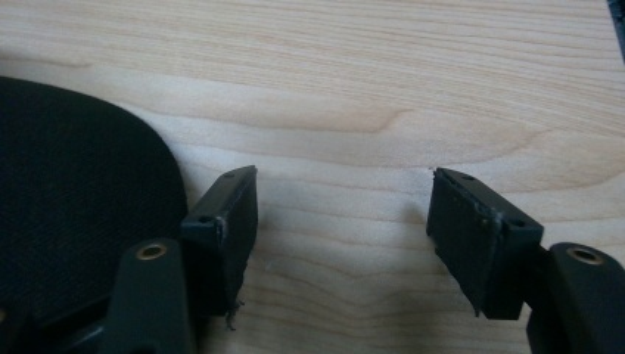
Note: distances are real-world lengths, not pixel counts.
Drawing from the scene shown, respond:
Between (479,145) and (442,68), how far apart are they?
1.54 inches

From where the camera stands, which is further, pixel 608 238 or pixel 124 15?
pixel 124 15

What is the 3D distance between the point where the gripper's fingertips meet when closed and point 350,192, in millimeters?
10

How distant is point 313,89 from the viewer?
0.453 ft

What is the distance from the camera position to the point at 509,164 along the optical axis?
125 millimetres

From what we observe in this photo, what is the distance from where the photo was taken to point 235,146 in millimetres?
128

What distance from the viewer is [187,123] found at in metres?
0.131

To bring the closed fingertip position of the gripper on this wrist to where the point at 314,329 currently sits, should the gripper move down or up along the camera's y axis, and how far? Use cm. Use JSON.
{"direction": "down", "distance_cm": 4.4}

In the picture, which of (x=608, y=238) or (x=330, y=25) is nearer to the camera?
(x=608, y=238)

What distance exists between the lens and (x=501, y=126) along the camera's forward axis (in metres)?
0.131

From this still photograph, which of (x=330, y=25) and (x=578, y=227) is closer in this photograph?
(x=578, y=227)

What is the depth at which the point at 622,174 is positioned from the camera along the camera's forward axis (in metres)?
0.122

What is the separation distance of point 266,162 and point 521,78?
11.7 centimetres

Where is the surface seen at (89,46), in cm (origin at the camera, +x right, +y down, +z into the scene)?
(-10.3, -6.0, 14.7)

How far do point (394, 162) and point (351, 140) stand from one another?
0.75 inches

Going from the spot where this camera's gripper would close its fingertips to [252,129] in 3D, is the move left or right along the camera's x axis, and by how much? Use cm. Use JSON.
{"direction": "left", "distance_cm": 3.3}

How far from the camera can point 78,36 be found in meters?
0.149

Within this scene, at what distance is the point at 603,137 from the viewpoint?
128 millimetres

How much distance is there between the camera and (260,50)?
0.479ft

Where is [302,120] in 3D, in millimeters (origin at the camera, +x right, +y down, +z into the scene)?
(-4, -23, 133)

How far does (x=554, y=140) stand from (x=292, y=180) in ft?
0.350

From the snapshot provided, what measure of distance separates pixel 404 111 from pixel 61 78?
150 millimetres

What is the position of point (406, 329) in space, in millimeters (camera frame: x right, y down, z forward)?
(31, 50, 104)

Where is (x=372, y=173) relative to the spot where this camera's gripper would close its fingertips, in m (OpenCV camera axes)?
(0.014, -0.008, 0.012)

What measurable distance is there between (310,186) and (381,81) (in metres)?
0.058
